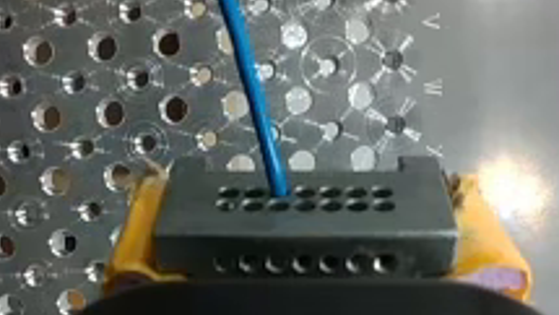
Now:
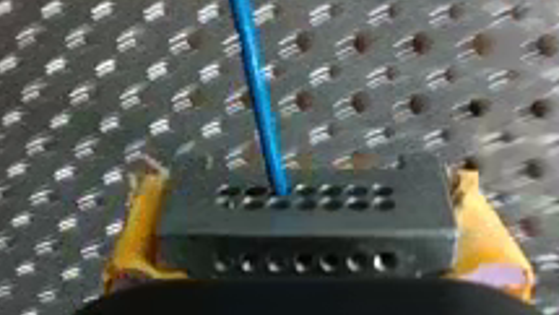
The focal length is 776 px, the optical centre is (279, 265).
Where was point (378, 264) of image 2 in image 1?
moved
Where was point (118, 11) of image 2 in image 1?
out of view
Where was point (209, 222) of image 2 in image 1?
moved
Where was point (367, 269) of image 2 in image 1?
moved
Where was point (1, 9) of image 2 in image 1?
out of view
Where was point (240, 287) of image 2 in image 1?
on the gripper
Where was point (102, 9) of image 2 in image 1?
out of view
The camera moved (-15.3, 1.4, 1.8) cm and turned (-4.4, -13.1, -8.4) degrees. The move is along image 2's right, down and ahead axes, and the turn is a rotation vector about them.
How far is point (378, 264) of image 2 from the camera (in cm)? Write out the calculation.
In image 1: it moved, so can't triangulate
Depth ≈ 12.2 cm
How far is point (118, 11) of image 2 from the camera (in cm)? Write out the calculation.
In image 1: out of view, so can't triangulate
Depth ≈ 28.1 cm
